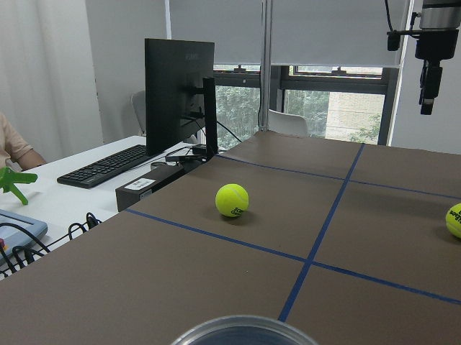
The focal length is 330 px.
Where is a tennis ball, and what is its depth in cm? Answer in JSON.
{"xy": [231, 200], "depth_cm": 66.6}
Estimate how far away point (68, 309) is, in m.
0.448
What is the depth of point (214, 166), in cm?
97.7
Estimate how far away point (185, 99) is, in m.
1.099
